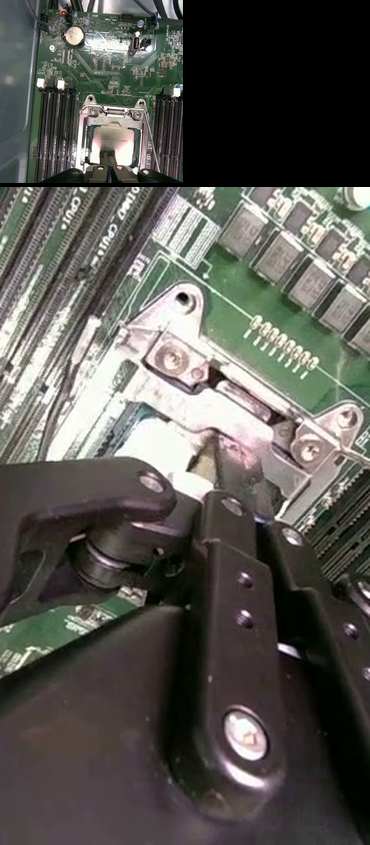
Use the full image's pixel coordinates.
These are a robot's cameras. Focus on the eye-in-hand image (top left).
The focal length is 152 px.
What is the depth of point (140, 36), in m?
0.17
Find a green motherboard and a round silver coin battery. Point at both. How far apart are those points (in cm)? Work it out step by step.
Green motherboard: pixel (102, 73), depth: about 16.7 cm
Round silver coin battery: pixel (73, 35), depth: about 16.2 cm
Offset across the image: about 5.1 cm
Depth offset = 16.7 - 16.2 = 0.5 cm
Total distance = sqrt(offset across the image^2 + depth offset^2) = sqrt(5.1^2 + 0.5^2) = 5.1 cm
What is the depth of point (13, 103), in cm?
13.5
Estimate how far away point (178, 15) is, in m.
0.17
